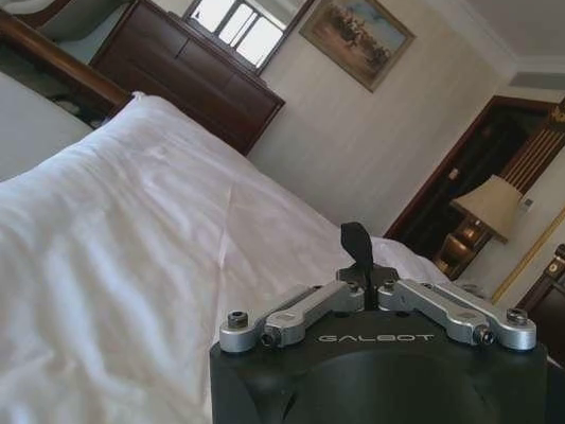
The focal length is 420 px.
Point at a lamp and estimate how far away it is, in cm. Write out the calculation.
Location: (493, 202)
Opposite edges: (479, 220), (507, 182)
Apparent span = √((507 − 479)² + (220 − 182)²) = 47 px
True span ≈ 30.2 cm
Depth = focal length × true span / apparent span = 420 × 30.2 / 47 = 269.9 cm
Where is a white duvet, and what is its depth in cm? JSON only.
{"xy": [144, 232], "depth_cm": 60.8}
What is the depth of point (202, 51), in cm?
274.1
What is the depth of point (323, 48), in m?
3.37
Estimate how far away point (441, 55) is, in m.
3.65
